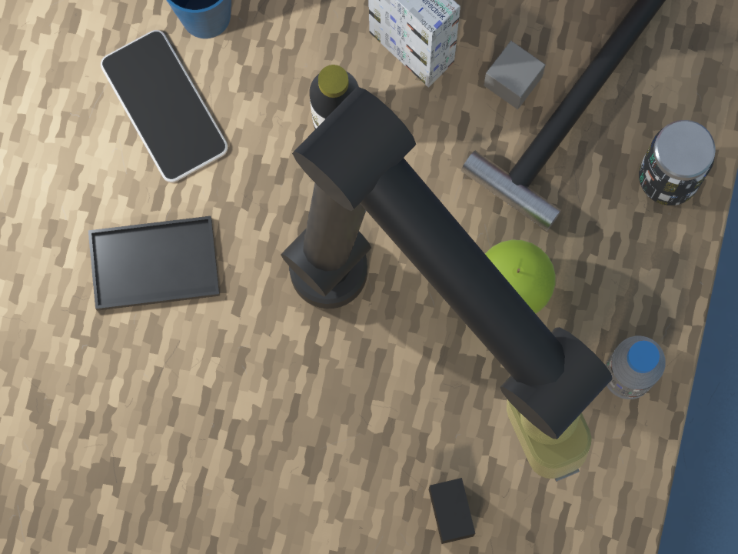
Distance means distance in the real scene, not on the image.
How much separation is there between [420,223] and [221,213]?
0.617 meters

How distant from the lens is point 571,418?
4.874 feet

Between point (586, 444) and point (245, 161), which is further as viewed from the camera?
point (245, 161)

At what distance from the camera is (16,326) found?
193.9 cm

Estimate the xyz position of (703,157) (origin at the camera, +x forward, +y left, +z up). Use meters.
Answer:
(1.854, -0.332, 0.119)

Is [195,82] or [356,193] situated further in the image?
[195,82]

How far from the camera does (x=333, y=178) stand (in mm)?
1327

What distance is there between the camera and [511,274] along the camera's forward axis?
6.133 feet

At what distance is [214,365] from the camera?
1929 mm

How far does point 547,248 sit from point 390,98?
0.232 m

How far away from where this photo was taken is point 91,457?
75.22 inches

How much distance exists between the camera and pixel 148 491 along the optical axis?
190.3 centimetres

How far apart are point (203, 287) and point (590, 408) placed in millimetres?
420

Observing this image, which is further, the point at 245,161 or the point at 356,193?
the point at 245,161

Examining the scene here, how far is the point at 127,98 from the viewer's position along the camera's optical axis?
1980 mm

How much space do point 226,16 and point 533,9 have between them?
33.1 cm

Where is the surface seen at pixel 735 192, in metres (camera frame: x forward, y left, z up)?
(2.579, -0.507, 0.116)
